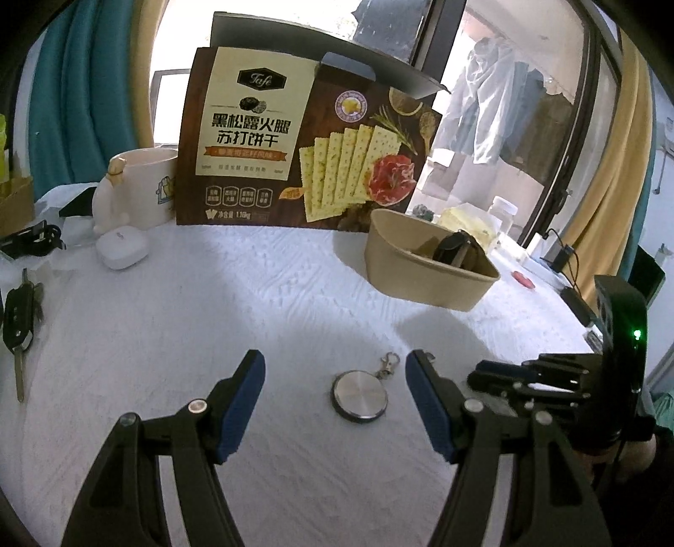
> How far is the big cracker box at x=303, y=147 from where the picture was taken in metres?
0.260 metres, roughly.
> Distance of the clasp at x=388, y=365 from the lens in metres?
Depth: 0.191 metres.
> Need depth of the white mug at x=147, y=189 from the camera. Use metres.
Approximately 0.215 metres.
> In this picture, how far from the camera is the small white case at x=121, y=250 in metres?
Close to 0.175 metres.
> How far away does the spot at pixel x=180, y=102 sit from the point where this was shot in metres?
1.232 metres or so.
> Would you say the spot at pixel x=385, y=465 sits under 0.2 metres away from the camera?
yes
